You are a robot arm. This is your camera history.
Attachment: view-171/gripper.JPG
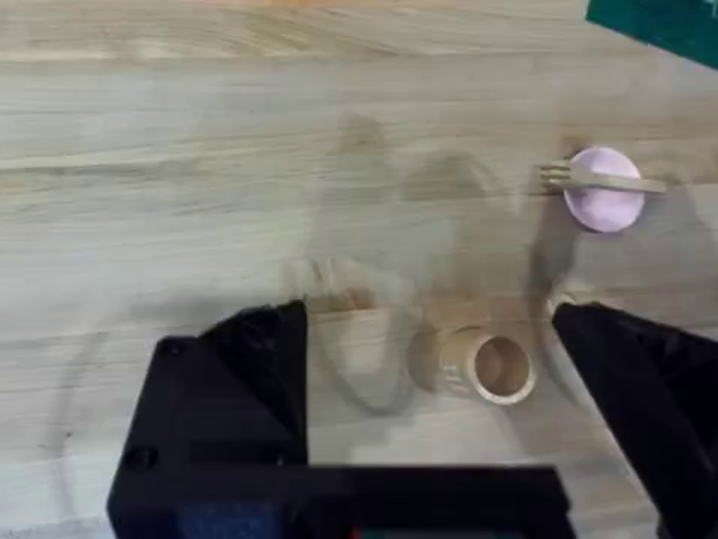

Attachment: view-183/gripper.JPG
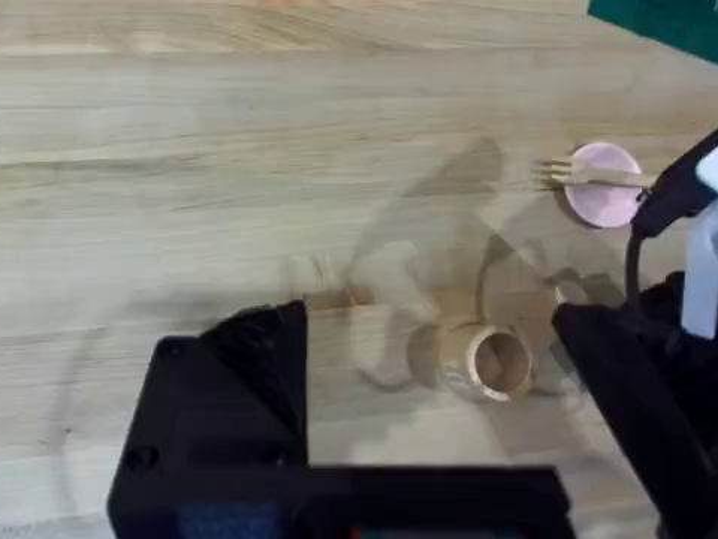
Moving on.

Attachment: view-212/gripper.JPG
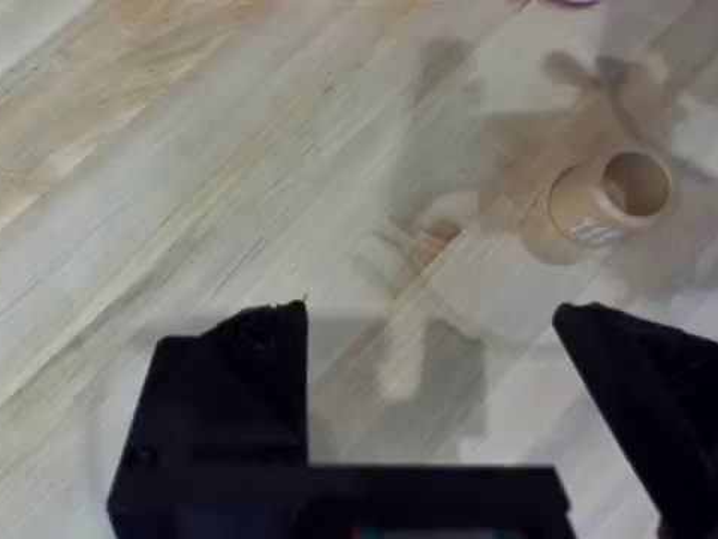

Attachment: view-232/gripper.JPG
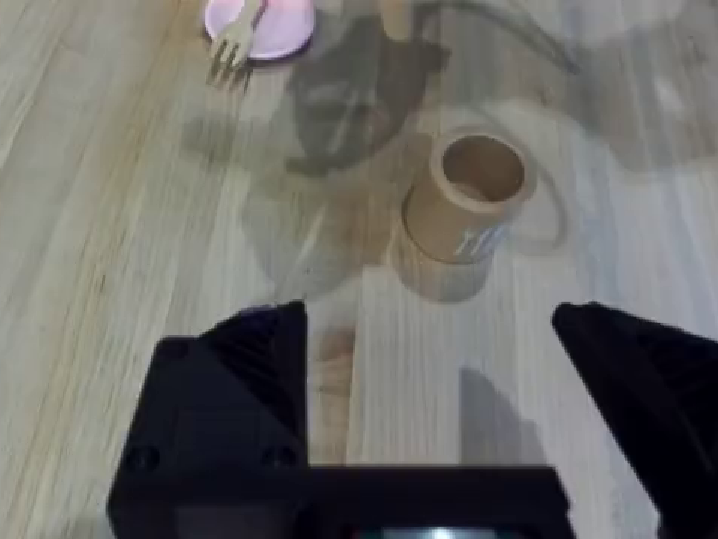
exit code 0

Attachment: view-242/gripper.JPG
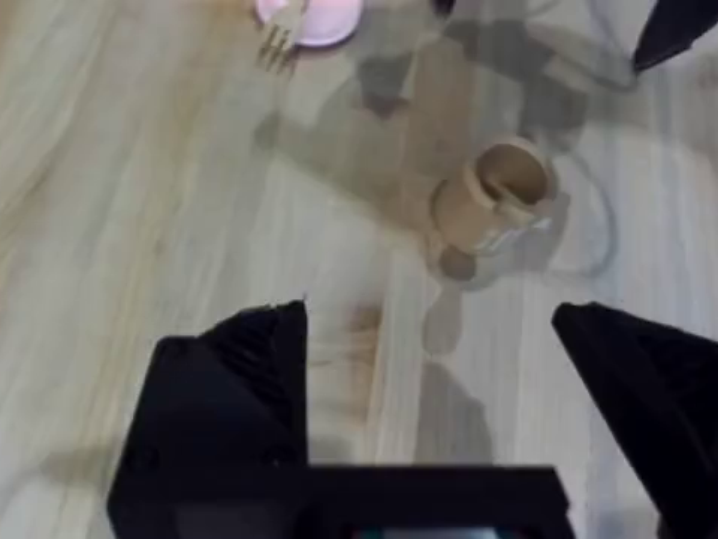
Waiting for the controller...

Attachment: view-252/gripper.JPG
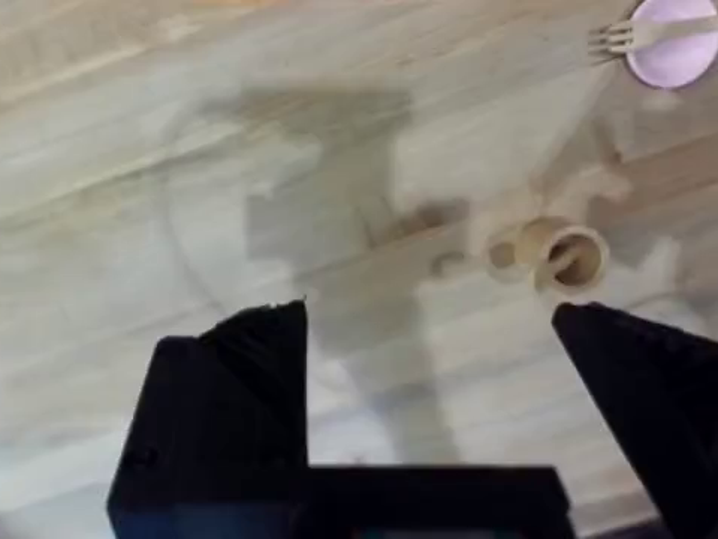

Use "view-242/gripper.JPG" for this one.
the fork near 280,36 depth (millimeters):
393
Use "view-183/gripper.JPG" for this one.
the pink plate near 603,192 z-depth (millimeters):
523
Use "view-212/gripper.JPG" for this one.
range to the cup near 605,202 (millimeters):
362
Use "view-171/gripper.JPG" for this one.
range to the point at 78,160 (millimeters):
427
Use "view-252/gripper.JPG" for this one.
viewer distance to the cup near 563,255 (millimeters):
503
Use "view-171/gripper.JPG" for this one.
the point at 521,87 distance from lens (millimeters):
529
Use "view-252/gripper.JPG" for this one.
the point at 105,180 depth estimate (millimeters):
470
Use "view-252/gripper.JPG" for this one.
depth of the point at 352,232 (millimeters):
499
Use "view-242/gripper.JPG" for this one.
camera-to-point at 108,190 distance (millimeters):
341
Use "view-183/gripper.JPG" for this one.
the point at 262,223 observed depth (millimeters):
453
